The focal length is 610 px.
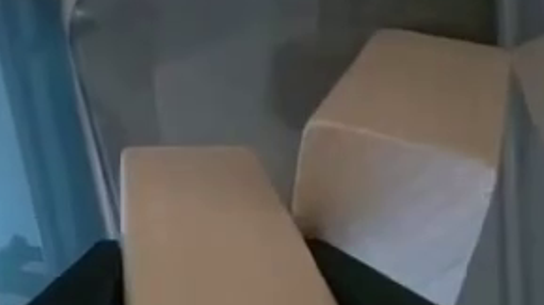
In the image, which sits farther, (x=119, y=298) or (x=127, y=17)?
(x=127, y=17)

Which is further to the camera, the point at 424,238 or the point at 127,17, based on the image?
the point at 127,17

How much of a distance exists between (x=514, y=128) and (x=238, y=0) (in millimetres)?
73

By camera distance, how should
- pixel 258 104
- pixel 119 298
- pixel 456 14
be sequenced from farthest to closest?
pixel 258 104
pixel 456 14
pixel 119 298

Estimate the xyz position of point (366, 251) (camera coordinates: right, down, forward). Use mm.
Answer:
(14, 15, 98)

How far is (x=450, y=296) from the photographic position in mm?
98

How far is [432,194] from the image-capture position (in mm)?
92

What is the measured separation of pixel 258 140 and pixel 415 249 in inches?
3.26

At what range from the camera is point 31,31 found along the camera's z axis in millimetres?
174

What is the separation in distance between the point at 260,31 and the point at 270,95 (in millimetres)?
17

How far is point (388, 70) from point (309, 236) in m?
0.036

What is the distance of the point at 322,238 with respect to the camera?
9.9cm

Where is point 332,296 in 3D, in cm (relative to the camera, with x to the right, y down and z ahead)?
(0.8, 2.1, 9.0)

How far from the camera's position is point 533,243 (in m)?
0.161

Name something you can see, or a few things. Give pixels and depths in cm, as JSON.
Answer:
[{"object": "tan block", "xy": [223, 277], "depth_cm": 8.3}]

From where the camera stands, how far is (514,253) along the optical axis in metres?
0.164

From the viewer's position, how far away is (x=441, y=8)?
0.481 feet

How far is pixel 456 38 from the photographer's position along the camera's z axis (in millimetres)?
147
